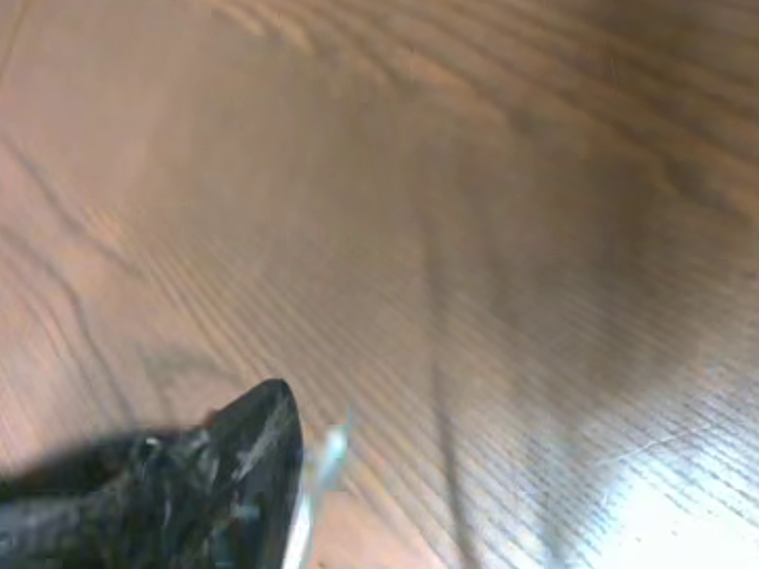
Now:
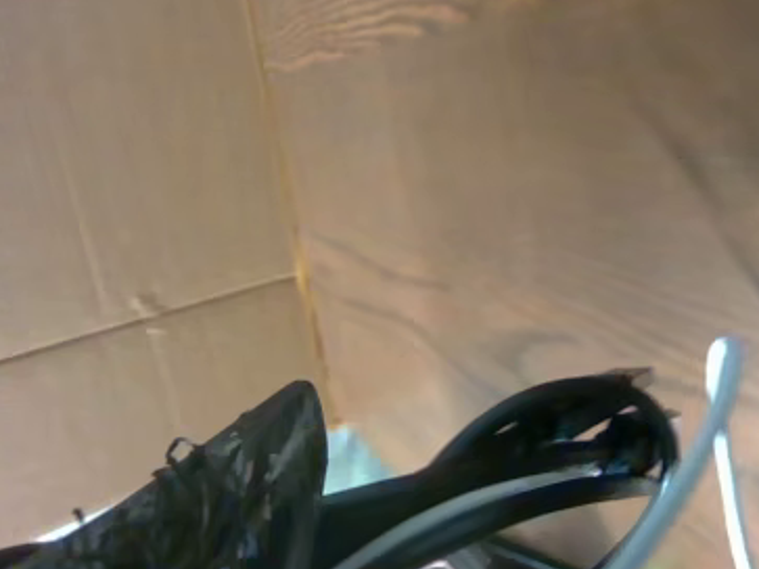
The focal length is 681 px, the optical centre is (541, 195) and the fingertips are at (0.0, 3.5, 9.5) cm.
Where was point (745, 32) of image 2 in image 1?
[535, 213]
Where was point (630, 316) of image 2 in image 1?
[310, 388]
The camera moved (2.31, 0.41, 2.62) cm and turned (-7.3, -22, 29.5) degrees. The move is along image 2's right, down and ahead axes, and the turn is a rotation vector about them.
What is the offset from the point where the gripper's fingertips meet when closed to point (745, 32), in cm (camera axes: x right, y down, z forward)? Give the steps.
Same point in image 1: (535, 213)
Lens distortion: small
Without the rotation = (535, 213) rotated by (7.3, 22, -29.5) degrees = (785, 57)
Parallax in x = 785 - 745 = 40 px
Pixels from centre = 785 - 541 = 244 px
Depth = (focal length · move right - pixels from centre · move ahead) / parallax = (681 · 2.31 - 244 · 2.62) / 40 = (1573.11 - 639.28) / 40 = 933.83 / 40 = 23.3 cm
Right of the camera = (x - centre x) · depth / focal length = (745 - 541) · 23.3 / 681 = 7.0 cm
Down from the camera = (y - centre y) · depth / focal length = (32 - 195) · 23.3 / 681 = -5.6 cm
From the fingertips = (right, down, depth) - fingertips = (7.0, -5.6, 23.3) - (0.0, 3.5, 9.5) = (7.0, -9.1, 13.8) cm
Would closing now pinch that exact spot? no
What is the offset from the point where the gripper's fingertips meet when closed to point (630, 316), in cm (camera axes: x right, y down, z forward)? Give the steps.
Same point in image 1: (310, 388)
Lens distortion: small
Without the rotation = (310, 388) rotated by (7.3, 22, -29.5) degrees = (667, 314)
Parallax in x = 667 - 630 = 37 px
Pixels from centre = 667 - 541 = 126 px
Depth = (focal length · move right - pixels from centre · move ahead) / parallax = (681 · 2.31 - 126 · 2.62) / 37 = (1573.11 - 330.12) / 37 = 1242.99 / 37 = 33.6 cm
Right of the camera = (x - centre x) · depth / focal length = (630 - 541) · 33.6 / 681 = 4.4 cm
Down from the camera = (y - centre y) · depth / focal length = (316 - 195) · 33.6 / 681 = 6.0 cm
From the fingertips = (right, down, depth) - fingertips = (4.4, 6.0, 33.6) - (0.0, 3.5, 9.5) = (4.4, 2.5, 24.1) cm
Would closing now pinch that exact spot? no
